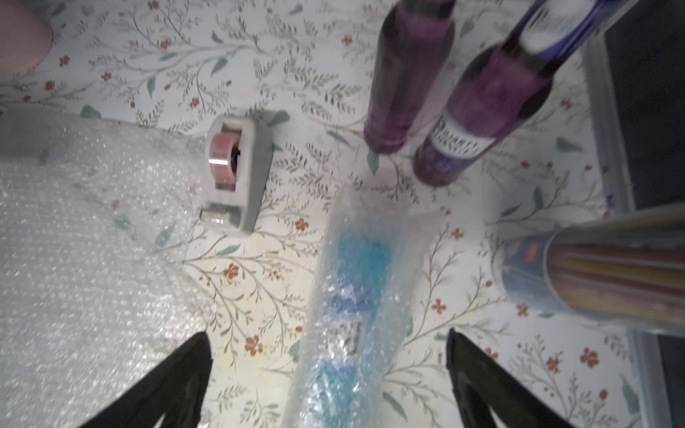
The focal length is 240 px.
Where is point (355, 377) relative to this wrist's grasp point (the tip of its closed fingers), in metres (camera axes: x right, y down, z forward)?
(0.018, 0.070, 0.091)

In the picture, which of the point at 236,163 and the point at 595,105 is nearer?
the point at 236,163

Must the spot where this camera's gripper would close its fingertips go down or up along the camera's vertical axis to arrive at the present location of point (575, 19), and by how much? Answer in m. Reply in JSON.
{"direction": "up", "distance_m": 0.130}

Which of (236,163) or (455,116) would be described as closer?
(455,116)

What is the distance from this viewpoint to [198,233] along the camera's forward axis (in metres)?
0.28

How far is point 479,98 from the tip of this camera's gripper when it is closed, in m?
0.17

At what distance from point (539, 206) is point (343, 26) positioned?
1.088 ft

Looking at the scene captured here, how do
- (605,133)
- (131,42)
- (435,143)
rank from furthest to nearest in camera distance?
(131,42), (605,133), (435,143)

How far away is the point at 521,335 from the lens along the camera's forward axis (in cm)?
24.0

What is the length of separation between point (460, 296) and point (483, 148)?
145 millimetres

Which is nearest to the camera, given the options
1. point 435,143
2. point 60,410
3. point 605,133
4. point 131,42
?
point 435,143

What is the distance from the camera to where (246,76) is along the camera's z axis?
32.9cm

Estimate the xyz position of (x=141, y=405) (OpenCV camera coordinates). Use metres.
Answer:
(-0.051, 0.049, 0.064)

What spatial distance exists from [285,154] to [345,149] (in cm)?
7.5

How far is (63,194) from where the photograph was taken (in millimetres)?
296

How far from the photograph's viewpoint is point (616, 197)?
0.27 m

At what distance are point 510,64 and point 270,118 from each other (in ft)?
0.84

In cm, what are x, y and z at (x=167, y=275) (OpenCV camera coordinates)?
(-18.4, 6.8, 26.8)

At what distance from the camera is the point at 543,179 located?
0.916 ft

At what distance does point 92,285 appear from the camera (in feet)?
0.88

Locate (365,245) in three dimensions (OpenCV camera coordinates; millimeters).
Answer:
(30, 29, 212)

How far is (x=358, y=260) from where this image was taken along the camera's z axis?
20.6 cm

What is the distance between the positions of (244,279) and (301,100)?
8.64 inches

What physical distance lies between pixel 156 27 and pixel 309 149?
29.9 cm

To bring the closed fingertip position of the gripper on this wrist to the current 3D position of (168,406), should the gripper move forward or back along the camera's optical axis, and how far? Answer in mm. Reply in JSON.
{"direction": "back", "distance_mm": 22}

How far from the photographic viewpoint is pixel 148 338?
0.25m

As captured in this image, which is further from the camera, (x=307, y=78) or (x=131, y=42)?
(x=131, y=42)
